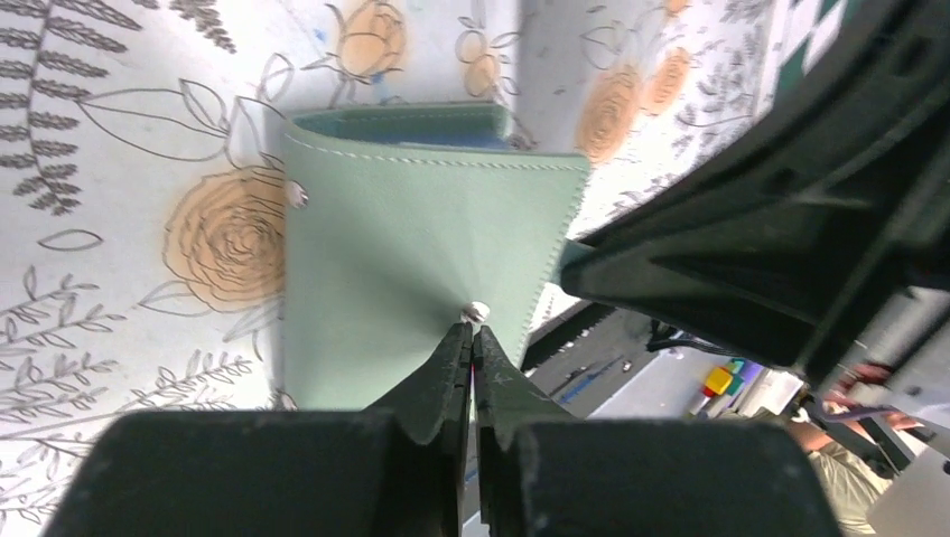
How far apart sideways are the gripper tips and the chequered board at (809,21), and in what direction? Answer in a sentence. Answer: Lining my fingers up with the chequered board at (809,21) takes a sideways move of 8.0 inches right.
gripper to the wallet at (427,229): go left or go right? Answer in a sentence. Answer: In this image, the wallet at (427,229) sits on the gripper's left.
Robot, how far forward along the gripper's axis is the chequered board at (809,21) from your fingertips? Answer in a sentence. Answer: The forward distance from the fingertips along the gripper's axis to the chequered board at (809,21) is 8.7 inches.
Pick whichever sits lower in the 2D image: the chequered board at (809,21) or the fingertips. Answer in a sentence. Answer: In the 2D image, the fingertips appear lower than the chequered board at (809,21).
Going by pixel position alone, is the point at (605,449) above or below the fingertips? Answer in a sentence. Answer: In the photo, the point at (605,449) is below the fingertips.
